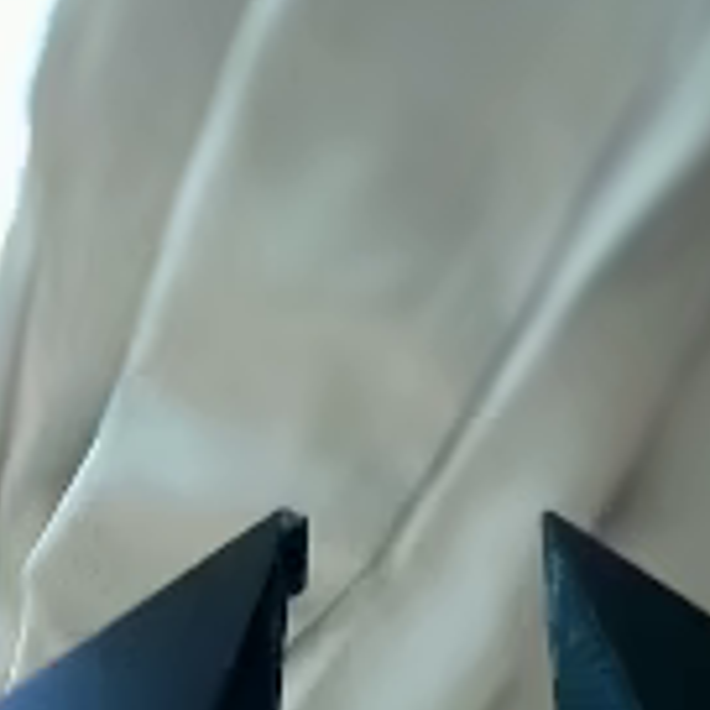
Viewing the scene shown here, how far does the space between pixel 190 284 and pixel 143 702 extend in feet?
0.596

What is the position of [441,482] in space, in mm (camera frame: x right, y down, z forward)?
(20, 29, 274)

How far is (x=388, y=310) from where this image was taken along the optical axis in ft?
0.839

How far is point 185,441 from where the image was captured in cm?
31.2

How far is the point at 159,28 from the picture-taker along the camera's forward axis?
0.807 ft

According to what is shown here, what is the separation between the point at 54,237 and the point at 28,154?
0.022 metres

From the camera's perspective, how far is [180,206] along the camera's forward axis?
0.271 meters

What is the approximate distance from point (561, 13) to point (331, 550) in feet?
0.502

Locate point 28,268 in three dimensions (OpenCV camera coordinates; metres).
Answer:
(-0.085, -0.023, 0.309)

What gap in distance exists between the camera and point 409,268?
247 millimetres

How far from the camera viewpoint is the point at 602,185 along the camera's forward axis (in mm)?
217

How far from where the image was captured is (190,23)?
0.242 metres

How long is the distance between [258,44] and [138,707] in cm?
16.0

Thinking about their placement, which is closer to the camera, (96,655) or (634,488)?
(96,655)

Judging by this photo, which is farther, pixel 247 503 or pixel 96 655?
pixel 247 503

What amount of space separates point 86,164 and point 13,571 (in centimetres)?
17.3

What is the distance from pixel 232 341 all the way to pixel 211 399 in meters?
0.022

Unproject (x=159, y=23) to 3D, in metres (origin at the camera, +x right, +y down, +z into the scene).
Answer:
(-0.040, -0.068, 0.245)

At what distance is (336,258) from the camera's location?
25.5 centimetres

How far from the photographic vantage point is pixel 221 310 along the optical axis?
0.919 ft

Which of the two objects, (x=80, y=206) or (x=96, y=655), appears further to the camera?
(x=80, y=206)
